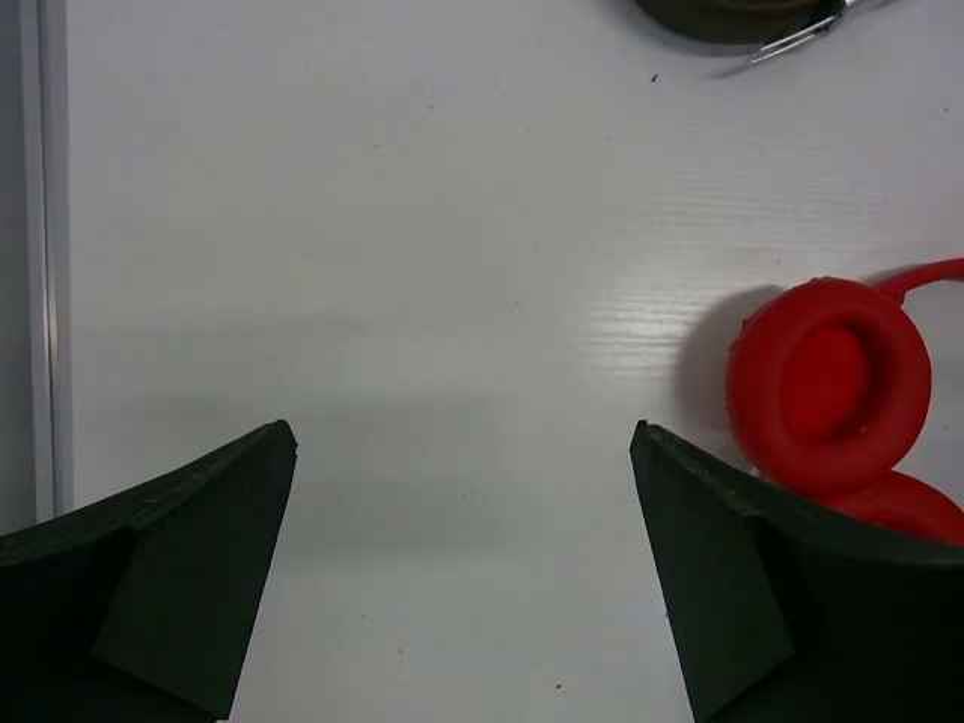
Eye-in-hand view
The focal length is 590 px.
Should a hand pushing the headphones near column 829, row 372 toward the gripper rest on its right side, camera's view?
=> yes
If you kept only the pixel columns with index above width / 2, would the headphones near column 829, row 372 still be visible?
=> yes
